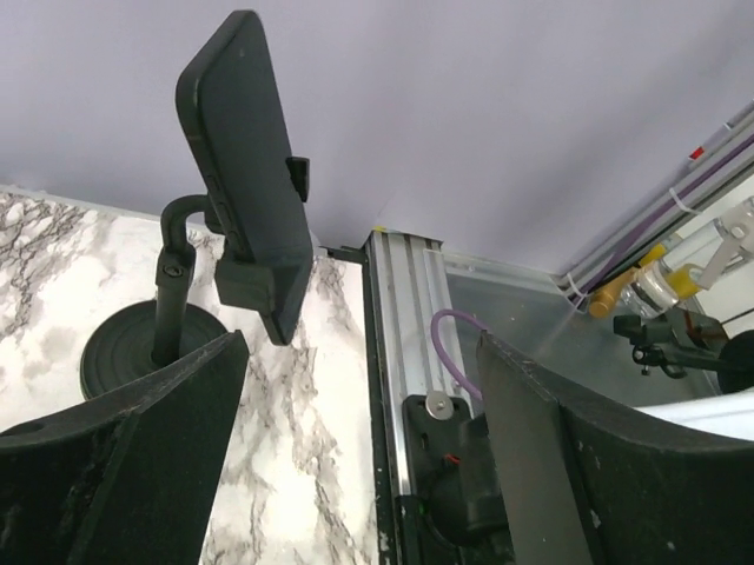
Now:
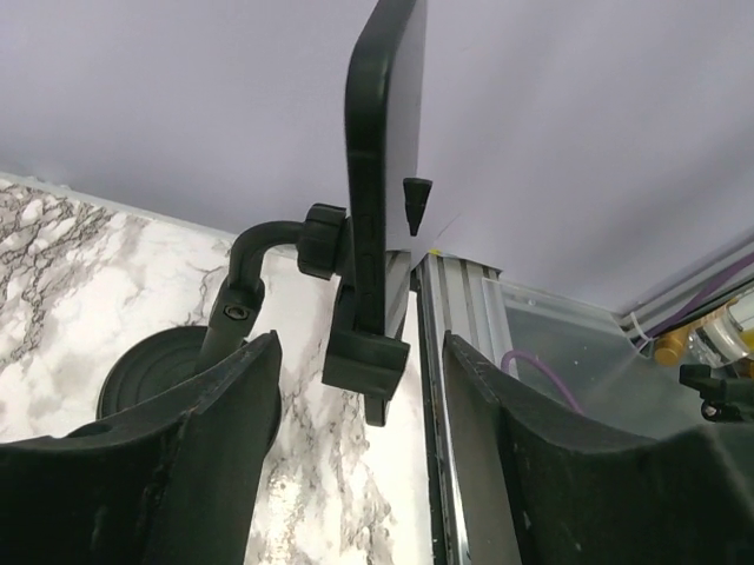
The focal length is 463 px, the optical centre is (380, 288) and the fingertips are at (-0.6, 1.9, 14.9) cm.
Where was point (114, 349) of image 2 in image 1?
[92, 322]
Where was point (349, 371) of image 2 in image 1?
[237, 291]
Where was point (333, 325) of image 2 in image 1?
[222, 260]
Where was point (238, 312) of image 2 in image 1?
[174, 270]
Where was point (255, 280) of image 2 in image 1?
[183, 244]
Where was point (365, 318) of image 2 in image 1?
[237, 250]
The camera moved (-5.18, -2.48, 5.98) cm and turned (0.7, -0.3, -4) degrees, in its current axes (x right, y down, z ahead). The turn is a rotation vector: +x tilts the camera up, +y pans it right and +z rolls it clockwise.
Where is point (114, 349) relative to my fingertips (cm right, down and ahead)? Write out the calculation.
Same point in image 1: (92, 322)
Lens distortion: small
With the camera's turn undone = (92, 322) rotated by (-0.7, 0.3, 4) degrees = (93, 308)
Shift in y = 308 − 349 = -41 px
Pixels from centre = 308 − 288 = 20 px
Depth = (focal length × move down − pixels from centre × move ahead) / shift = (463 × (-2.48) − 20 × 5.98) / (-41) = (-1148.24 − 119.6) / (-41) = -1267.84 / (-41) = 30.9 cm
Right of the camera ≈ -17.9 cm
Down from the camera ≈ 4.1 cm
Offset = (right, down, depth) − fingertips = (-17.9, 4.1, 30.9) − (-0.6, 1.9, 14.9) = (-17.3, 2.2, 16.0) cm
Is that point where the fingertips would close? no
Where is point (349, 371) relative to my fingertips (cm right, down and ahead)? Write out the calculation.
Same point in image 1: (237, 291)
Lens distortion: small
With the camera's turn undone = (237, 291) rotated by (-0.7, 0.3, 4) degrees = (240, 287)
Shift in x = 240 − 349 = -109 px
Pixels from centre = 240 − 380 = -140 px
Depth = (focal length × move right − pixels from centre × move ahead) / shift = (463 × (-5.18) − (-140) × 5.98) / (-109) = (-2398.34 − (-837.2)) / (-109) = -1561.14 / (-109) = 14.3 cm
Right of the camera = (x − centre x) × depth / focal length = (349 − 380) × 14.3 / 463 = -1.0 cm
Down from the camera = (y − centre y) × depth / focal length = (371 − 288) × 14.3 / 463 = 2.6 cm
Offset = (right, down, depth) − fingertips = (-1.0, 2.6, 14.3) − (-0.6, 1.9, 14.9) = (-0.4, 0.7, -0.6) cm
Is that point where the fingertips would close? yes
